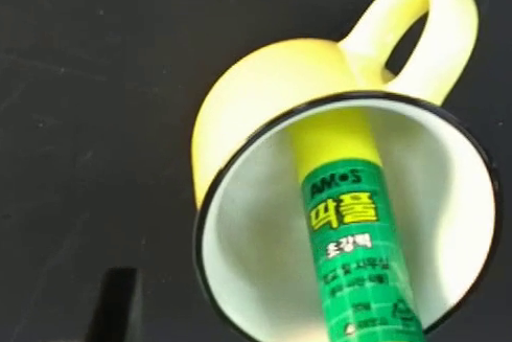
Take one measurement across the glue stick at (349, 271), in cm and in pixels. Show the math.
True size ≈ 2.8 cm
Endpoints: (316, 280), (403, 258)
Apparent size = √((403 − 316)² + (280 − 258)²) = 90 px
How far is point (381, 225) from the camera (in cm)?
24.5
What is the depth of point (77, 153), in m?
0.312
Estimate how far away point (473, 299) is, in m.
0.362
